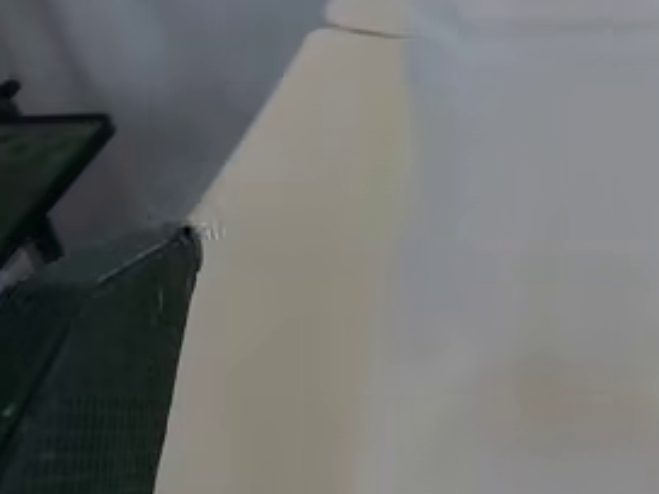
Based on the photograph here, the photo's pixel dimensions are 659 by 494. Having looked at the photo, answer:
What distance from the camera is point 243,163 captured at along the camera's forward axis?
0.34 meters

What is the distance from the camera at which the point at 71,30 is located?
99.3 cm

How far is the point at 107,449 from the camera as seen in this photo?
0.08 metres

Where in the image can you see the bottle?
[570,299]

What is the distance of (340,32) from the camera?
0.38m

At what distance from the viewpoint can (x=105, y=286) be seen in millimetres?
79

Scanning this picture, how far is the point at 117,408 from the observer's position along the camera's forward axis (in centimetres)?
8.0

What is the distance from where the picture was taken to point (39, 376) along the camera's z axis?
0.225ft
